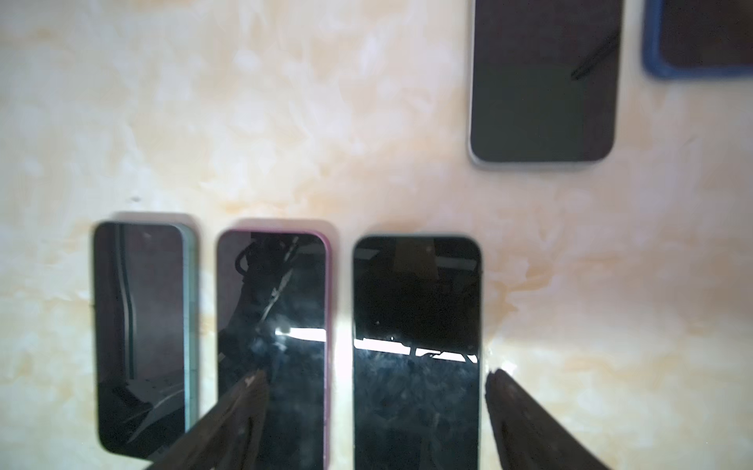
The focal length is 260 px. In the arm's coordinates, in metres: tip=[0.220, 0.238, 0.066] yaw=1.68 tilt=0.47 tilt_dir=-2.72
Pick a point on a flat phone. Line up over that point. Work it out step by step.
Flat phone: at (416, 304)
Spot straight below the gripper: (387, 326)
Gap right in the image ≈ 0.015 m
Gap up in the image ≈ 0.012 m
Image right, in the arm's axes = (cos(yaw), sin(yaw)) = (cos(1.68), sin(1.68)) = (-0.109, 0.994)
Image up, in the arm's axes = (-sin(yaw), cos(yaw)) = (-0.994, -0.109)
Move = gap right × image right + gap up × image up = 0.015 × (-0.109, 0.994) + 0.012 × (-0.994, -0.109) = (-0.014, 0.014) m
Goal = tip + move = (0.220, 0.238) + (-0.014, 0.014) = (0.206, 0.252) m
Distance to move = √((-0.014)² + 0.014²) = 0.01980 m
Lined up before moving (within 0.02 m)? 0.01980 < 0.02, so yes
